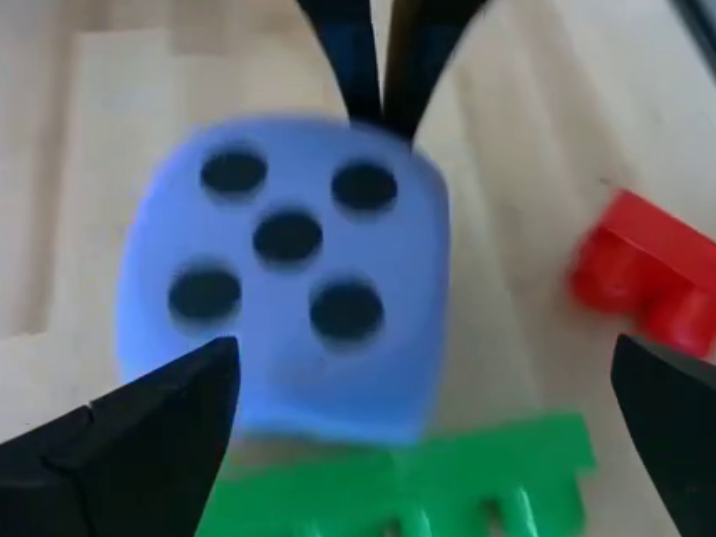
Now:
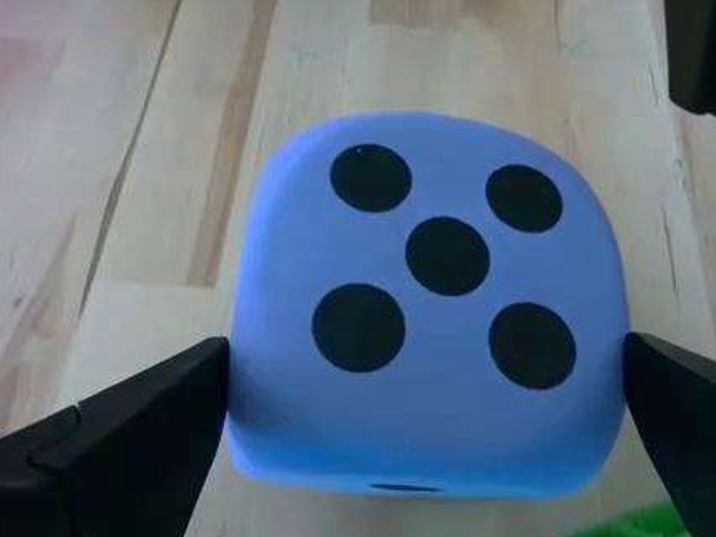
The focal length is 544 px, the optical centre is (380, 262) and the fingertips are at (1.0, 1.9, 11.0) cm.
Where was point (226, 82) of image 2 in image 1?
[34, 133]
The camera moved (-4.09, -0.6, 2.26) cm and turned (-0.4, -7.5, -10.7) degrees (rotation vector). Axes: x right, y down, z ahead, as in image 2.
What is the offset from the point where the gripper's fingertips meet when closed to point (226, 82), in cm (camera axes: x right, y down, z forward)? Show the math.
Match in image 1: (34, 133)
Lens distortion: small
Corrected for the turn = (34, 133) rotated by (0.4, 7.5, 10.7) degrees = (153, 86)
Parallax in x = 153 - 226 = -73 px
Pixels from centre = 153 - 380 = -227 px
Depth = (focal length * move right - pixels from centre * move ahead) / parallax = (544 * (-4.09) - (-227) * 2.26) / (-73) = (-2224.96 - (-513.02)) / (-73) = -1711.94 / (-73) = 23.5 cm
Right of the camera = (x - centre x) * depth / focal length = (226 - 380) * 23.5 / 544 = -6.7 cm
Down from the camera = (y - centre y) * depth / focal length = (82 - 262) * 23.5 / 544 = -7.8 cm
From the fingertips = (right, down, depth) - fingertips = (-6.7, -7.8, 23.5) - (1.0, 1.9, 11.0) = (-7.7, -9.7, 12.5) cm
Between the fingers? no
